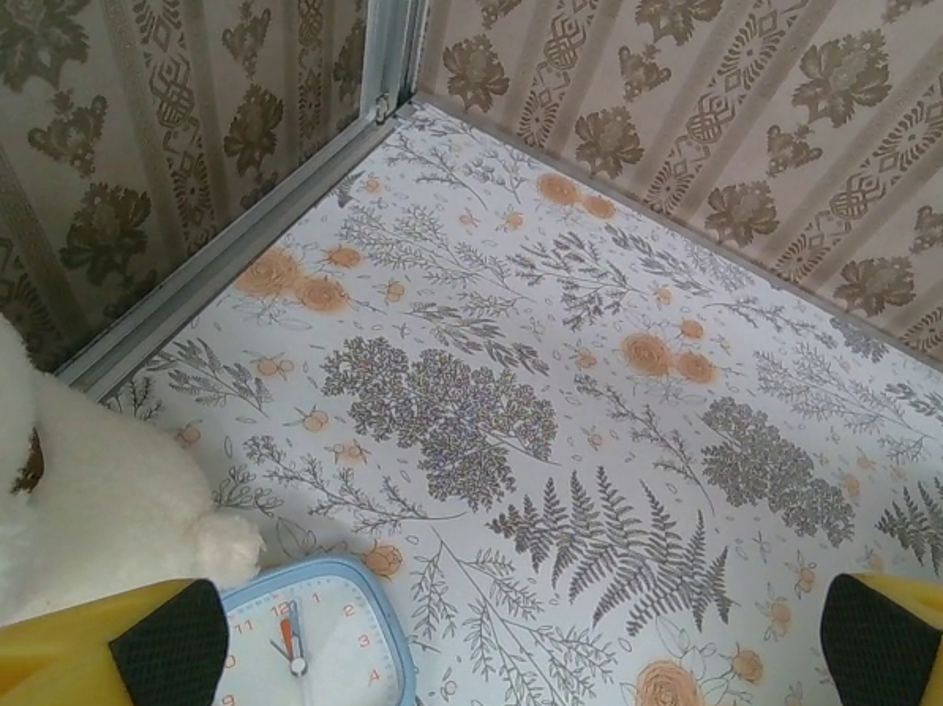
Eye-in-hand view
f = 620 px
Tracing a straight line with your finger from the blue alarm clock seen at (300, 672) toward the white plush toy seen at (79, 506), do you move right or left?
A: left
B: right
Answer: A
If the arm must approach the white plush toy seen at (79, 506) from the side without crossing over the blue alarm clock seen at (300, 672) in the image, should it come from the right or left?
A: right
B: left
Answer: B
